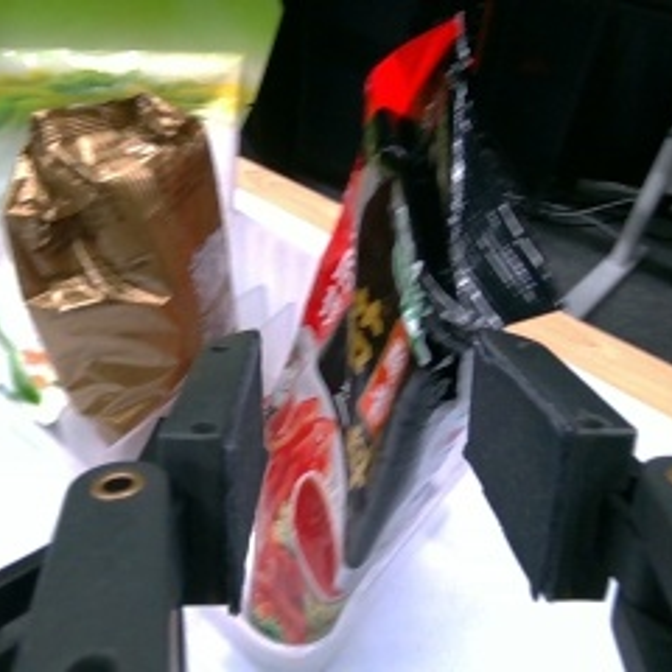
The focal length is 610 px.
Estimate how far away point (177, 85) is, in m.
0.273
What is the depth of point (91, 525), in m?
0.062
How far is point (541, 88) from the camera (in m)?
1.643
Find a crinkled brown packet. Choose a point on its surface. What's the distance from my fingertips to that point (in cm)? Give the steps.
Where the fingertips would meet: at (363, 371), depth ≈ 11.2 cm
Crinkled brown packet: at (116, 231), depth ≈ 19.8 cm
Forward = object depth - fingertip depth = 19.8 - 11.2 = 8.6 cm
Right of the fingertips ≈ -7.4 cm
Down from the fingertips ≈ -4.1 cm
Straight-line distance = √(forward² + right² + down²) = √(8.6² + (-7.4)² + (-4.1)²) = 12.1 cm
